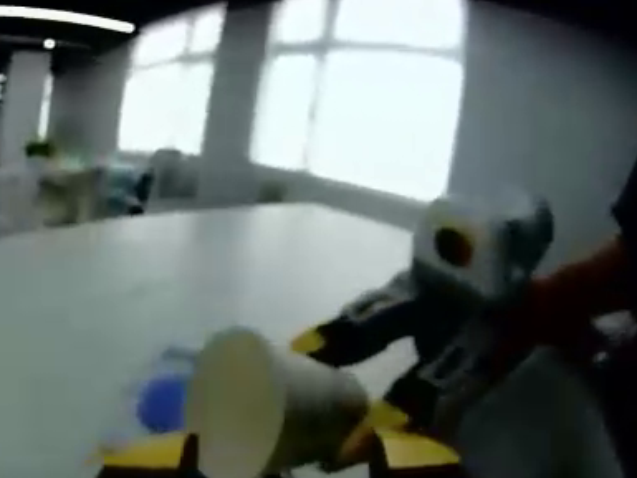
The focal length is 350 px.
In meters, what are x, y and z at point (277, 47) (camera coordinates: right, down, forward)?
(-0.326, -1.789, 2.898)

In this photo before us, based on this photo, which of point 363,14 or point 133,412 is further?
point 363,14

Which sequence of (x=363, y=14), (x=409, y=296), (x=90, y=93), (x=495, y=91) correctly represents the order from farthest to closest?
(x=90, y=93) → (x=363, y=14) → (x=495, y=91) → (x=409, y=296)

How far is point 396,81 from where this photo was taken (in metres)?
2.46

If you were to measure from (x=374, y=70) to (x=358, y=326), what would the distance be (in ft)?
8.97

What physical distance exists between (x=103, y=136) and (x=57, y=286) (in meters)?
4.75

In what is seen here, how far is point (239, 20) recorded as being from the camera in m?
3.00

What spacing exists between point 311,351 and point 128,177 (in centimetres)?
320.1

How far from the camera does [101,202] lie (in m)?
2.70

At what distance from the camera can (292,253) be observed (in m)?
1.11

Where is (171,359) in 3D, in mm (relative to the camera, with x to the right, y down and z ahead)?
(-202, 164, 434)

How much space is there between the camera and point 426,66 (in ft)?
7.63

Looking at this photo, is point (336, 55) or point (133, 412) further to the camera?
point (336, 55)

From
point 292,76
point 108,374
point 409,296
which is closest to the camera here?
point 409,296

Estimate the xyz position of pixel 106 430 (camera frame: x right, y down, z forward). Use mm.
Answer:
(-228, 203, 288)

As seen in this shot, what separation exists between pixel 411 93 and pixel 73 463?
2.73m

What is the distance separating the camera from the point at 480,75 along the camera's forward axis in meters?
2.10

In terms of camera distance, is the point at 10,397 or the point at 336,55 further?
the point at 336,55

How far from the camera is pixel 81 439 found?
0.26m

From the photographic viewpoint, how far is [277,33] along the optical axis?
286.8cm

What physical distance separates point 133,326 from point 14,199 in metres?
2.85

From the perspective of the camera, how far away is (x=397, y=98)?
2.48 metres

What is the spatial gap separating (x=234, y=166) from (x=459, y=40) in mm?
1864
